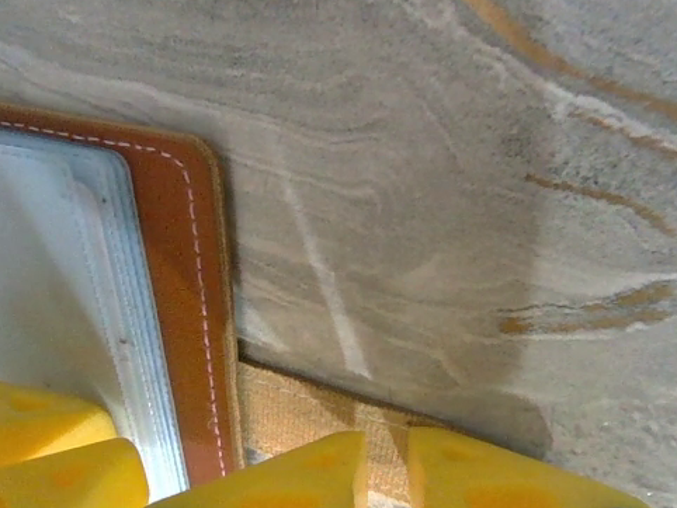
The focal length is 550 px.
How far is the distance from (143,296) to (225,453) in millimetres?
36

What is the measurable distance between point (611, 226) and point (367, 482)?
6.0 centimetres

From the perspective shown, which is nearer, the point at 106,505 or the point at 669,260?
the point at 669,260

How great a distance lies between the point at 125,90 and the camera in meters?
0.085

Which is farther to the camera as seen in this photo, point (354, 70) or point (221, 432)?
point (221, 432)

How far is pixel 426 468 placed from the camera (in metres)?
0.076

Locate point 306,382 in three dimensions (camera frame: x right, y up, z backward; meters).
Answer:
(-0.005, -0.022, -0.096)

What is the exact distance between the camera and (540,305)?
7.3 cm

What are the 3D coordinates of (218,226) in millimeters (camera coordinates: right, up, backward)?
(-18, 4, -84)

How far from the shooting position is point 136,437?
11.1 cm

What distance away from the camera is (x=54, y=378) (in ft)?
0.369

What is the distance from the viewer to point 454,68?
6.4 centimetres

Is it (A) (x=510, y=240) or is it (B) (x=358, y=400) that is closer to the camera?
(A) (x=510, y=240)

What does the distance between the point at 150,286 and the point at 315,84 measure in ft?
0.145

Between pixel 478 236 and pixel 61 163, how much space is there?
6.2 centimetres

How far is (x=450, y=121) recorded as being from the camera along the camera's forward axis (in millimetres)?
67

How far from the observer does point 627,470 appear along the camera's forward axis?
0.079 m

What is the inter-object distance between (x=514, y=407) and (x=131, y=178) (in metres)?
0.067

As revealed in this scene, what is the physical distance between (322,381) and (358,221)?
3.2cm

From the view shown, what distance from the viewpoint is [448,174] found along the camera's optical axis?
2.75 inches

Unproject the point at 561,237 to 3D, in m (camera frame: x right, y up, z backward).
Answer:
(0.028, 0.002, -0.067)
